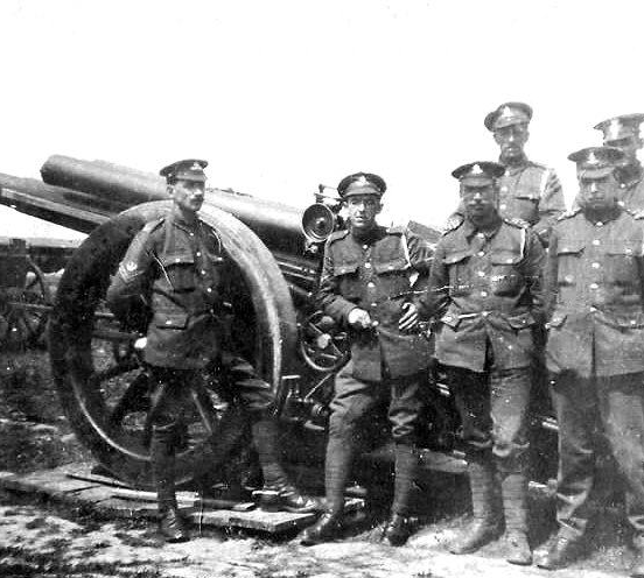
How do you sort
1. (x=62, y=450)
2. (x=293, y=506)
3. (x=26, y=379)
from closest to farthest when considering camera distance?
(x=293, y=506), (x=62, y=450), (x=26, y=379)

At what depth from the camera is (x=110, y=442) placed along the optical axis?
508 centimetres

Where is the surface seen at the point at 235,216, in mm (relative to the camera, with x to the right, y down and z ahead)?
(-515, -432, 5489)

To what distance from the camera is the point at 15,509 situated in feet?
15.8

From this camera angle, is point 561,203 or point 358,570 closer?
point 358,570

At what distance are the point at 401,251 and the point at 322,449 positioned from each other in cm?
126

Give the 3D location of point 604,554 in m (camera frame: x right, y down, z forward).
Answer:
(1.27, 1.19, 4.12)

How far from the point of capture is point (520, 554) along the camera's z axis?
4.03m

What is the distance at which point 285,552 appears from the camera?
4214 millimetres

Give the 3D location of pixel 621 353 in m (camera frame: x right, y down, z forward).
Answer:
(1.27, 0.27, 3.90)

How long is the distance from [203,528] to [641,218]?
2.53 m

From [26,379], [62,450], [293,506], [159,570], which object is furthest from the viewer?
[26,379]

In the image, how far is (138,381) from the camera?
200 inches

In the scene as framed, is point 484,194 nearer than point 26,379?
Yes

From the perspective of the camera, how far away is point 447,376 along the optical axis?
4514 mm

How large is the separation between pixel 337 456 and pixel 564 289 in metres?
1.37

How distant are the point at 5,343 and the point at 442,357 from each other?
26.2ft

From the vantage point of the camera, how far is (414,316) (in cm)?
451

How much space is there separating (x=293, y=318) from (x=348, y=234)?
515 mm

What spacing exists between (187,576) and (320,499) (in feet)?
3.89

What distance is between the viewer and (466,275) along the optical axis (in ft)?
14.3

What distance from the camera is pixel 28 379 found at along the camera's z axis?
354 inches
